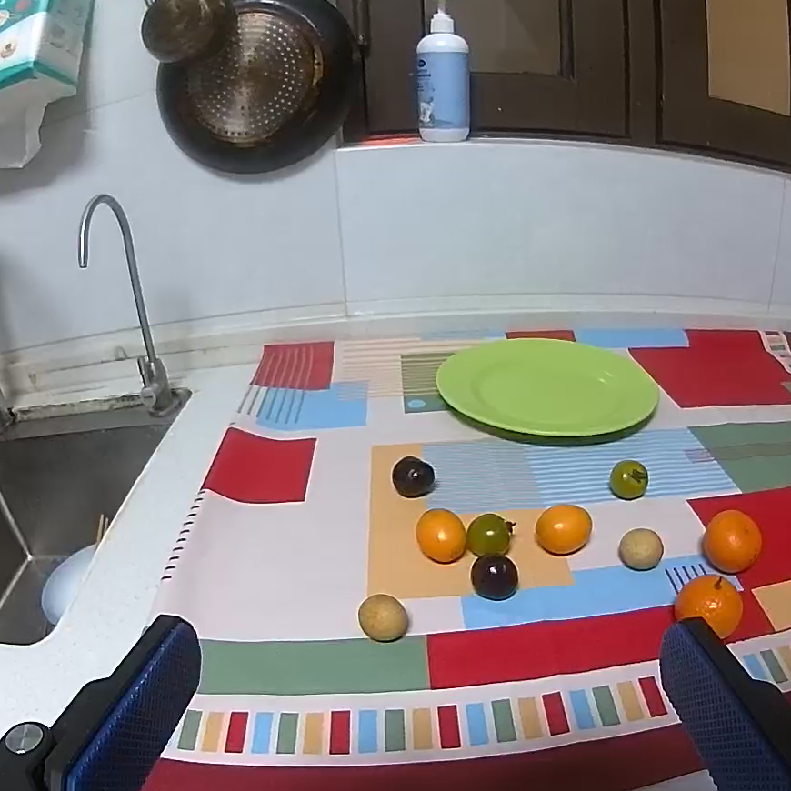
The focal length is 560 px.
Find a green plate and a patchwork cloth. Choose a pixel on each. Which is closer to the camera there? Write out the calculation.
Green plate: at (546, 387), depth ~ 55.1 cm
Patchwork cloth: at (783, 517), depth ~ 36.9 cm
Depths: 36.9 < 55.1
Closer: patchwork cloth
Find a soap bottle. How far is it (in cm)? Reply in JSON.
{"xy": [441, 72], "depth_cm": 50.5}
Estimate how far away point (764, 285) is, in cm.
65.3
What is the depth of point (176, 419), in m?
0.541
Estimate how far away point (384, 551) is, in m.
0.361
